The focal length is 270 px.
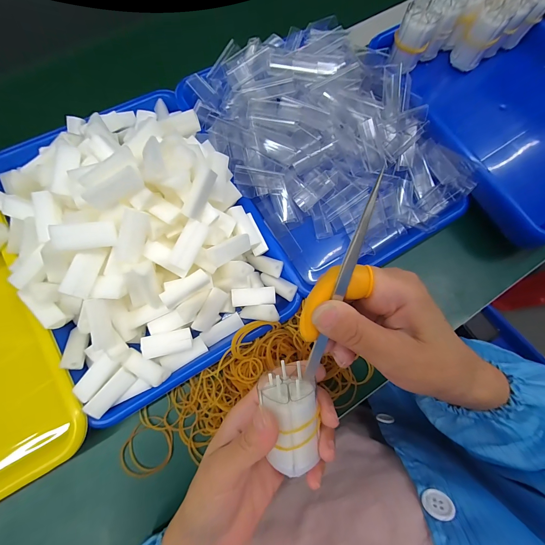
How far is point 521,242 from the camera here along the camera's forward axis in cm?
32.5

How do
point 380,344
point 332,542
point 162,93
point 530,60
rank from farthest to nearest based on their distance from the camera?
point 530,60 → point 162,93 → point 332,542 → point 380,344

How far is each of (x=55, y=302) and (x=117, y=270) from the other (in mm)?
80

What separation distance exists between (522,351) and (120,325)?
0.745m

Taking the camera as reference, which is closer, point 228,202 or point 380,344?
point 380,344

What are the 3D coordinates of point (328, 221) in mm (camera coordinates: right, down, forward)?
(67, -61, 323)

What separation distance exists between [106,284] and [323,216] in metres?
0.233

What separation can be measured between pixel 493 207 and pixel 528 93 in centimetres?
24.1

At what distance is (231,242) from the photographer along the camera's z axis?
26.2 centimetres

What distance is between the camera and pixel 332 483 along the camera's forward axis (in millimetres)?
239

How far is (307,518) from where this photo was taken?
0.700ft

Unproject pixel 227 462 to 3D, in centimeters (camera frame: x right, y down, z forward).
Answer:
(-2.8, 11.9, 17.1)

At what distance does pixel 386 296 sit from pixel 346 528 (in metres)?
0.174

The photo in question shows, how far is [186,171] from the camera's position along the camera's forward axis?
0.759 feet

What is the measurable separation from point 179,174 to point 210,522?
0.250m

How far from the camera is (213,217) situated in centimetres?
25.2

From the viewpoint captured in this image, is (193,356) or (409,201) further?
(409,201)

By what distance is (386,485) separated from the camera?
8.50 inches

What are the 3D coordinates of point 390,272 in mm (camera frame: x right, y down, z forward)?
(69, 0, 159)

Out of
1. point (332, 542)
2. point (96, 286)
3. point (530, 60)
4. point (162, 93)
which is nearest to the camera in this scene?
point (332, 542)

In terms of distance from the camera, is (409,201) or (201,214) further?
(409,201)

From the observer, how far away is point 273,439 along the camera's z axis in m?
0.165

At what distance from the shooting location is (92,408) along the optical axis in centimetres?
24.6
